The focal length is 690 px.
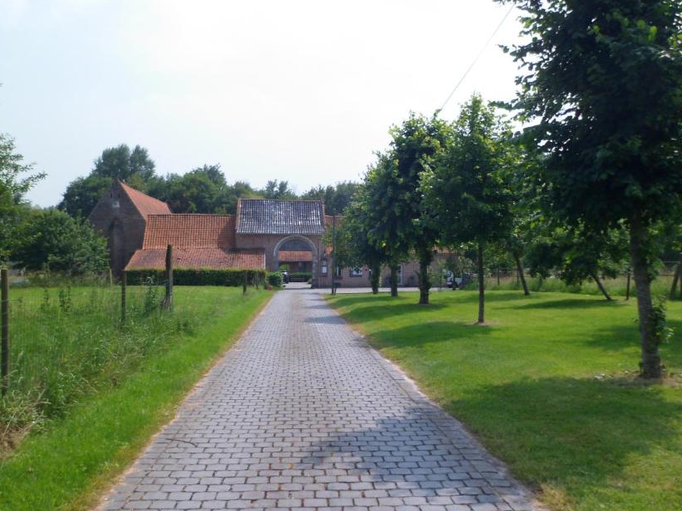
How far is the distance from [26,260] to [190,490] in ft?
168

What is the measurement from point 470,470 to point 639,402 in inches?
137

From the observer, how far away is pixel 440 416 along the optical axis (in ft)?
27.6

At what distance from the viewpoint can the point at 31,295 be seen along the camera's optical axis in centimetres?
1354

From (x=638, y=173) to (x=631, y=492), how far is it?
17.3 ft

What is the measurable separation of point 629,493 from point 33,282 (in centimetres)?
1480

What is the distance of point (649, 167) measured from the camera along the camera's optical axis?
921cm

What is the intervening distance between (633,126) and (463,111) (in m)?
9.58

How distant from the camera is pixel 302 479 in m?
5.89

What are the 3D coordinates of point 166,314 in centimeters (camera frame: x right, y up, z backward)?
(-399, -135, -1583)

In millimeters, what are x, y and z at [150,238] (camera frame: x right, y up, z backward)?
(-17553, 1587, -63775)

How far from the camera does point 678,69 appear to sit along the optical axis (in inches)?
342

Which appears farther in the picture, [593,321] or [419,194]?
[419,194]

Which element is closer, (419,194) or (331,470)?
(331,470)

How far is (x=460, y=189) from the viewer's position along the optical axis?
17.8 metres

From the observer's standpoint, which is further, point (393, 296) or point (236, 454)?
point (393, 296)

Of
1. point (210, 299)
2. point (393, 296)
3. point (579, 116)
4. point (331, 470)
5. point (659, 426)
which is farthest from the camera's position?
point (393, 296)

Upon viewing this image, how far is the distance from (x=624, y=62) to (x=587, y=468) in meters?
5.24

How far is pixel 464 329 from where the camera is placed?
17533mm

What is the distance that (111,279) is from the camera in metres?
18.0

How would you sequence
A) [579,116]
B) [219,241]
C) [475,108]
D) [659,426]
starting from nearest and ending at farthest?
[659,426], [579,116], [475,108], [219,241]

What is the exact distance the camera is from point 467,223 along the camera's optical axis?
17834mm

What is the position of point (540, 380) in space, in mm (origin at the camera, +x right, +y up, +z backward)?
(2971, -1861, -10214)
